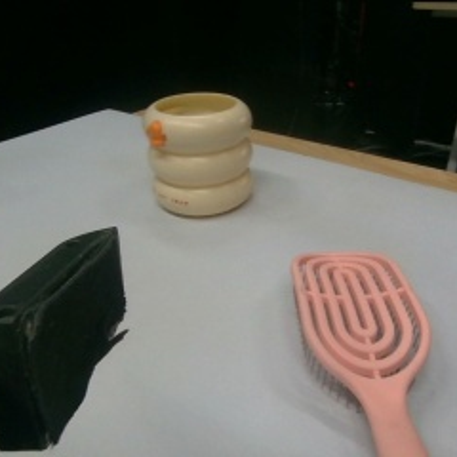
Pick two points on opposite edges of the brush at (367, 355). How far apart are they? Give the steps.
Real size ≈ 5.9 cm
Opposite edges: (315, 355), (427, 355)
Size in the image = 427 - 315 = 112 px
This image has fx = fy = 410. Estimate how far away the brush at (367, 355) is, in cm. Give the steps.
Depth = focal length · real size / size in the image = 410 · 5.9 / 112 = 21.6 cm
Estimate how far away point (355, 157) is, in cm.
56.8
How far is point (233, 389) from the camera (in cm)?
23.6
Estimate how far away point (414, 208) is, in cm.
40.4
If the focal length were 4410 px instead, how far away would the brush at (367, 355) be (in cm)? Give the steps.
Depth = focal length · real size / size in the image = 4410 · 5.9 / 112 = 232.3 cm
